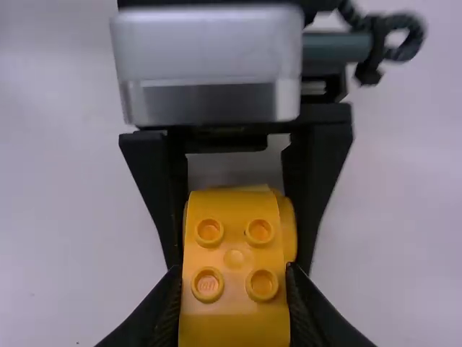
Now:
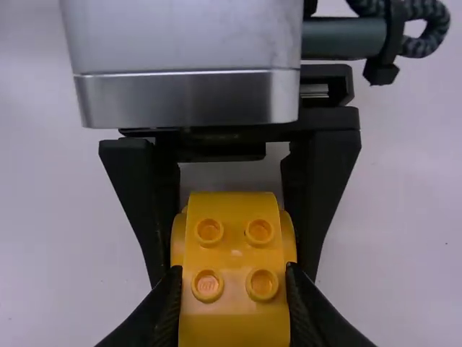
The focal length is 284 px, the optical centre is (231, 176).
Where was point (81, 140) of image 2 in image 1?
[93, 131]
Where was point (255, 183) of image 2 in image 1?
[258, 172]
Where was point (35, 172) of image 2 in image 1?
[51, 161]
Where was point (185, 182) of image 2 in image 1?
[192, 171]
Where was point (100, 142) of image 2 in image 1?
[120, 135]
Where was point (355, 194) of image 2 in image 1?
[349, 182]
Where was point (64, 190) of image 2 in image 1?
[79, 178]
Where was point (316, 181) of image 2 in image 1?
[314, 169]
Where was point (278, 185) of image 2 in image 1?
[279, 173]
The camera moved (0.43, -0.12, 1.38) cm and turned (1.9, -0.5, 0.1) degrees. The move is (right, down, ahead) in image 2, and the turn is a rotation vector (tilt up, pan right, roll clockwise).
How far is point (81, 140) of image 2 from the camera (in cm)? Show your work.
In image 1: (93, 131)
Lens distortion: small
With the camera's turn undone = (93, 131) rotated by (-1.9, 0.5, -0.1) degrees = (97, 141)
Disparity in x = 97 − 81 = 16 px
Pixels from centre = 97 − 231 = -134 px
Depth = (focal length × move right − pixels from centre × move ahead) / disparity = (284 × 0.43 − (-134) × 1.38) / 16 = (122.12 − (-184.92)) / 16 = 307.04 / 16 = 19.2 cm
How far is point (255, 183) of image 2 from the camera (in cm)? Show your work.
In image 1: (258, 172)
Lens distortion: small
With the camera's turn undone = (258, 172) rotated by (-1.9, 0.5, -0.1) degrees = (261, 181)
Disparity in x = 261 − 255 = 6 px, too small to triangulate
Estimated depth ≈ 17.7 cm
